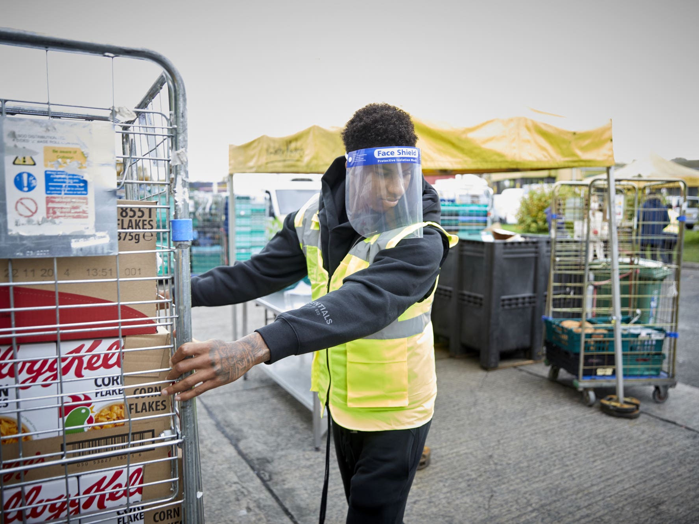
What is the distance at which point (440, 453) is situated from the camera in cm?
354

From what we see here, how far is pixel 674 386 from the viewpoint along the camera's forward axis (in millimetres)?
4547

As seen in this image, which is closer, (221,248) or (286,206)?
(286,206)

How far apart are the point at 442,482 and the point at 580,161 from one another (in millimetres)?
2725

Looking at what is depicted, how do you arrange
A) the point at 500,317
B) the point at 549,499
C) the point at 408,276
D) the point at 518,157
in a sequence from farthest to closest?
1. the point at 500,317
2. the point at 518,157
3. the point at 549,499
4. the point at 408,276

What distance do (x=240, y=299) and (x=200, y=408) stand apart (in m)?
2.67

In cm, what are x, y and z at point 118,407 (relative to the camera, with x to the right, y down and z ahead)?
(-62, 39, 134)

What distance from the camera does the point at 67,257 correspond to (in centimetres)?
124

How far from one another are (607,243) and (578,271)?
1076 millimetres

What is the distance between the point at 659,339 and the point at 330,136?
11.4 ft

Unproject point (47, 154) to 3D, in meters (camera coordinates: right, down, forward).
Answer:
(-0.70, -0.25, 1.15)

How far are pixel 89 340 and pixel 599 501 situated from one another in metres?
2.99

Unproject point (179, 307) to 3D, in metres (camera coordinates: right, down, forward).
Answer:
(-0.44, 0.12, 1.29)

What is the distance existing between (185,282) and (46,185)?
384mm

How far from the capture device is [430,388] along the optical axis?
1.94 m

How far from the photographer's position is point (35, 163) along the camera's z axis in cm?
114

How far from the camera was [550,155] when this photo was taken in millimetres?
4034

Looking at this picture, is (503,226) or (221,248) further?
(503,226)

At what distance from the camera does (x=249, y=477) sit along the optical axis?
324 centimetres

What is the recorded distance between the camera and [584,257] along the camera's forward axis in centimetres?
498

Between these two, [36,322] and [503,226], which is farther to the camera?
[503,226]

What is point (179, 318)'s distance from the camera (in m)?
1.29

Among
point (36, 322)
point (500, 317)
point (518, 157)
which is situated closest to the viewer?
point (36, 322)
